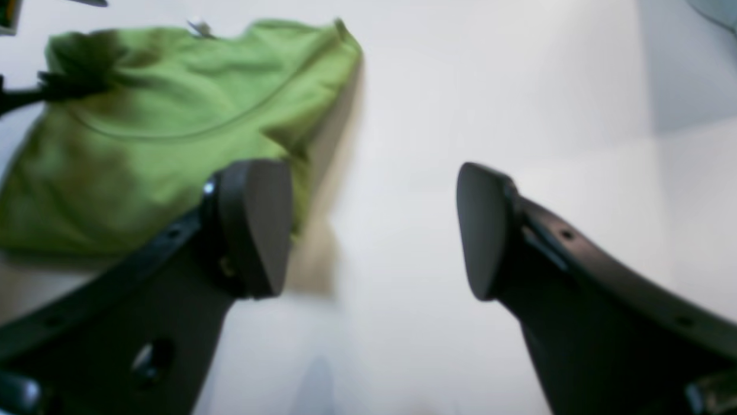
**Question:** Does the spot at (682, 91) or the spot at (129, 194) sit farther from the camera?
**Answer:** spot at (682, 91)

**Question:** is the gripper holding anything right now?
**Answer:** no, its two dark fingers are open with nothing between them.

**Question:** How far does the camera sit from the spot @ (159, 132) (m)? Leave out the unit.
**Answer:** 0.254

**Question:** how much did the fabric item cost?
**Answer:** can't tell from the photo

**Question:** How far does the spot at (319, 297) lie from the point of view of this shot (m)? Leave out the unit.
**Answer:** 0.210

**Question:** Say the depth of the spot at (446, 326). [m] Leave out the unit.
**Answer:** 0.202

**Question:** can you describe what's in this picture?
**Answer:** a gripper with two dark fingers is open over a pale, smooth surface, with a crumpled green cloth at the upper left and part of something dark touching it at the left edge.

